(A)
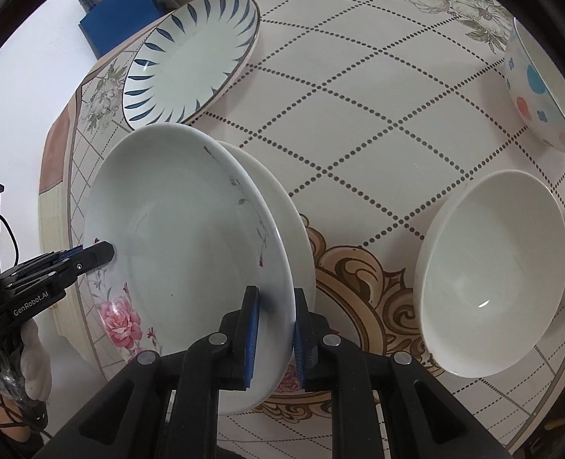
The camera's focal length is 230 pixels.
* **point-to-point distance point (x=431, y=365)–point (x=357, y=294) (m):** 0.094
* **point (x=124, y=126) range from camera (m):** 0.230
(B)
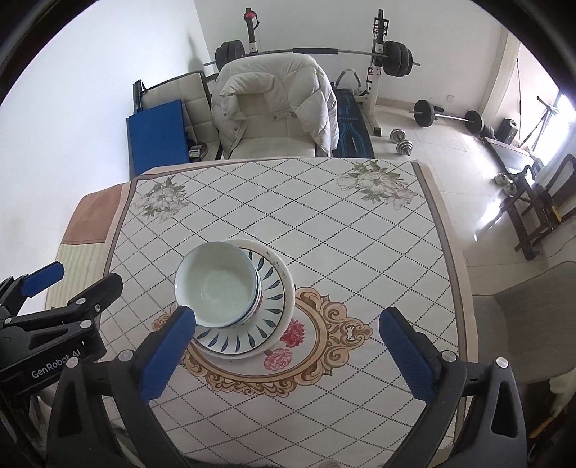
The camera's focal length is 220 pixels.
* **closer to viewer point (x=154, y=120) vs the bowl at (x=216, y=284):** bowl at (x=216, y=284)
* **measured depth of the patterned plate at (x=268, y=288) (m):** 0.356
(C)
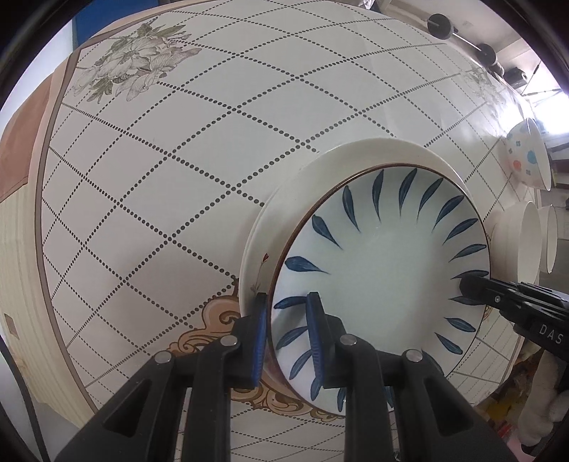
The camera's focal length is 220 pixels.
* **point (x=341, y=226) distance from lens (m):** 0.128
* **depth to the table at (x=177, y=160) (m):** 0.146
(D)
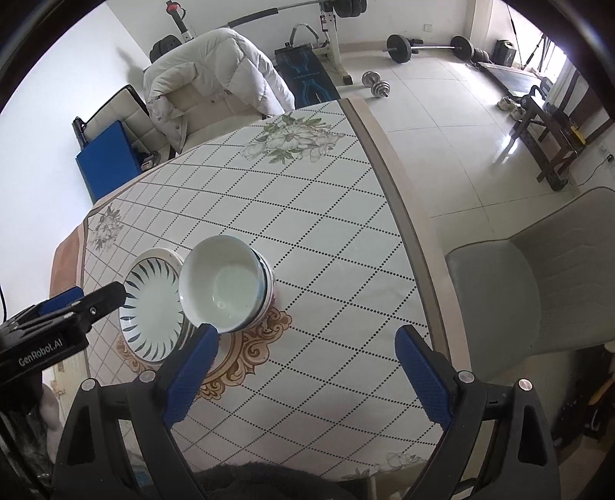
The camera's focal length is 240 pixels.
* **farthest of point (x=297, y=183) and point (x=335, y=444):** point (x=297, y=183)
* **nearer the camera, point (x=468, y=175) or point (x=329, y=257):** point (x=329, y=257)
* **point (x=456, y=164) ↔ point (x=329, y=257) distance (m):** 1.223
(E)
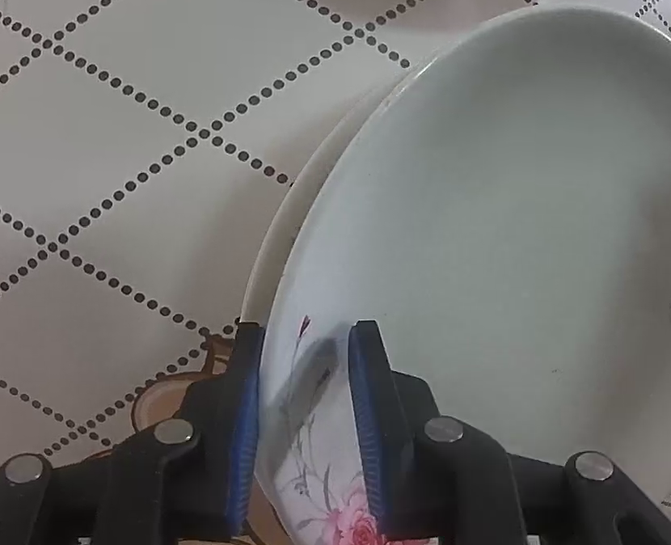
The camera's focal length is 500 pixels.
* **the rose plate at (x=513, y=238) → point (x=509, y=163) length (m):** 0.026
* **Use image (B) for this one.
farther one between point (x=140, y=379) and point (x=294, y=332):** point (x=294, y=332)
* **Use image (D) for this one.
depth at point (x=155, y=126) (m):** 0.799
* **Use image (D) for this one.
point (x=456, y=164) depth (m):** 1.063
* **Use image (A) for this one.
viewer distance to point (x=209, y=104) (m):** 0.158
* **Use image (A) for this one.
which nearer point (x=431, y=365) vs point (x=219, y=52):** point (x=431, y=365)
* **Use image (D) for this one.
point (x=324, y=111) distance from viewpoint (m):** 0.405
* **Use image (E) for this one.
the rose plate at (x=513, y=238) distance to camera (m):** 0.156
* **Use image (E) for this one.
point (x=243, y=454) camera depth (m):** 0.081
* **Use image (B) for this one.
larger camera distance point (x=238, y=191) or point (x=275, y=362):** point (x=238, y=191)
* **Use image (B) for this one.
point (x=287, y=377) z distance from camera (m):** 0.311
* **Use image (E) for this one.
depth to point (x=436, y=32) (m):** 0.159
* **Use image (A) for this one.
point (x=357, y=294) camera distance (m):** 0.154
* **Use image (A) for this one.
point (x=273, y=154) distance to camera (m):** 0.167
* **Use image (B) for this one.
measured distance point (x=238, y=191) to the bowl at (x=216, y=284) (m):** 0.244
